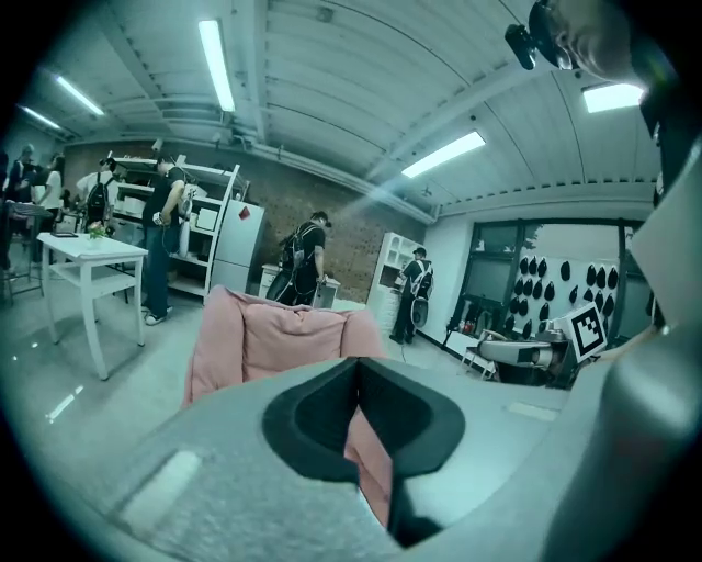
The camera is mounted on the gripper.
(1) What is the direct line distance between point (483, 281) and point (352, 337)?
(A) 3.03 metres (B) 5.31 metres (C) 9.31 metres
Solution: (A) 3.03 metres
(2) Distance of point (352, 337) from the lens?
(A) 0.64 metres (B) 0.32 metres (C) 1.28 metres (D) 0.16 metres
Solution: (A) 0.64 metres
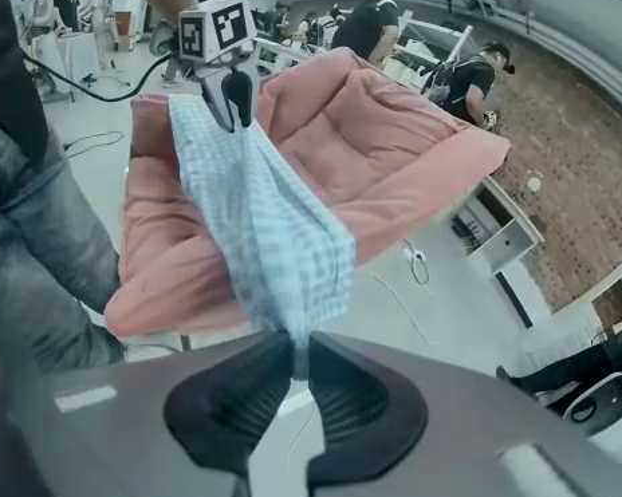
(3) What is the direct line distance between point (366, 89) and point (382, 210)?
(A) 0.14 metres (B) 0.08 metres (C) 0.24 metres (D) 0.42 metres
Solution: (D) 0.42 metres
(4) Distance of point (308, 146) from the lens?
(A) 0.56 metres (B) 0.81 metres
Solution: (A) 0.56 metres
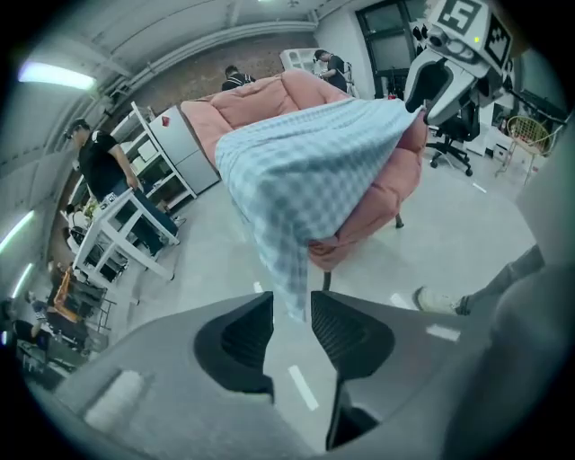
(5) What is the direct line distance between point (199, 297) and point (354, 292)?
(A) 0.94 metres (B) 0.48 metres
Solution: (A) 0.94 metres
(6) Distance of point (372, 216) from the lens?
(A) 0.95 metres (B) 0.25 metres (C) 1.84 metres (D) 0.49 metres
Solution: (B) 0.25 metres
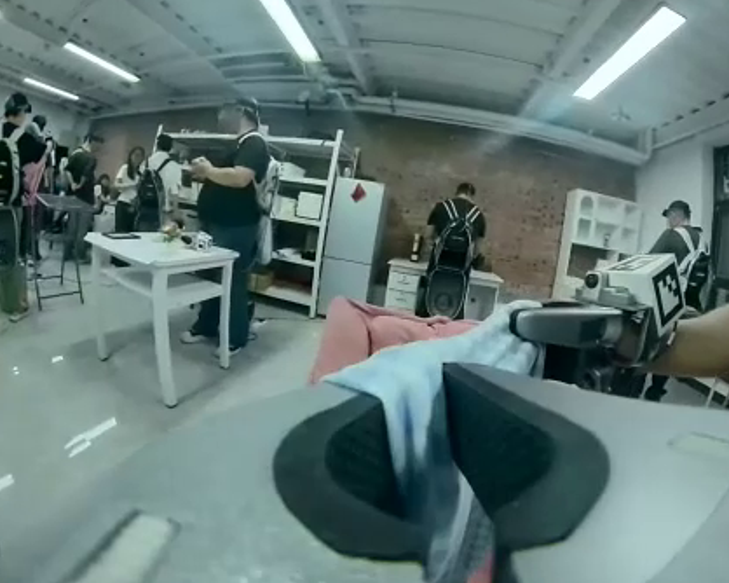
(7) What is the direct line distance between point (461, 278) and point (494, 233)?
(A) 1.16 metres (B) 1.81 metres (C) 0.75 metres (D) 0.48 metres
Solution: (A) 1.16 metres
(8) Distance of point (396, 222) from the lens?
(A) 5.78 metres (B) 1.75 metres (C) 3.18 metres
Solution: (C) 3.18 metres
